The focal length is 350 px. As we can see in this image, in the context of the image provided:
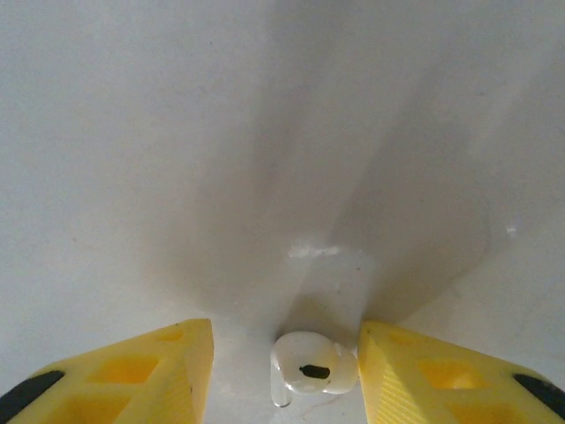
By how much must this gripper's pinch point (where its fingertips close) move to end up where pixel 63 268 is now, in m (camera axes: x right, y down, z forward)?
(-0.066, -0.017, 0.008)

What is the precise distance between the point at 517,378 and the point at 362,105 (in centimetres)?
5.7

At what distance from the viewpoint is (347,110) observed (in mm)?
65

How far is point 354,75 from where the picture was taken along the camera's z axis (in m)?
0.06

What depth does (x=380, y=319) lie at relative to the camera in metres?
0.09

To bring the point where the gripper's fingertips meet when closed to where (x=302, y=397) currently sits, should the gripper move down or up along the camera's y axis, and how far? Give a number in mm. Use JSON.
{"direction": "down", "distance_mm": 26}

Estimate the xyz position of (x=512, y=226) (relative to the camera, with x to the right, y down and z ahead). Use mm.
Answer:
(47, 3, 69)

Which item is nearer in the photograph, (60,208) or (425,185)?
(425,185)

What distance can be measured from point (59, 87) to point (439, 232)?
3.41 inches

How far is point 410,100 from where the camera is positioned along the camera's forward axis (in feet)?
0.20

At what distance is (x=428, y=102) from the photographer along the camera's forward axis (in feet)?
0.20

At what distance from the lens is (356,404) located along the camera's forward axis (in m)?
0.11

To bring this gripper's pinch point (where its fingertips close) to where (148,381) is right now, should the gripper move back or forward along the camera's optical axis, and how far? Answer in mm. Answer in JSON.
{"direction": "back", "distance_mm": 33}

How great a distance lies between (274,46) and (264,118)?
0.01m

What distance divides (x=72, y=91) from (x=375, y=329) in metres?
0.09

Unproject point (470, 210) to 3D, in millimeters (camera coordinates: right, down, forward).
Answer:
(38, 0, 69)

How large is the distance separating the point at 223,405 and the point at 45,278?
0.07 metres

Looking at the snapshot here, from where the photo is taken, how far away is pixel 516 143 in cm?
6.2

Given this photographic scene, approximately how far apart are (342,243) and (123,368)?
0.05 metres

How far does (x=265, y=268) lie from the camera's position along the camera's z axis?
0.286 ft

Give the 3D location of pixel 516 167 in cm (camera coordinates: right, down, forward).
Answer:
(4.4, -0.8, 6.4)

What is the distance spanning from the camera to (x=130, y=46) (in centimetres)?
6.6

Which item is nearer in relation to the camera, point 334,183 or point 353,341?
point 334,183

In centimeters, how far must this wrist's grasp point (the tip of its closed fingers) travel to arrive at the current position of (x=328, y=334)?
1.2

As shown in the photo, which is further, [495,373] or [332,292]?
[332,292]
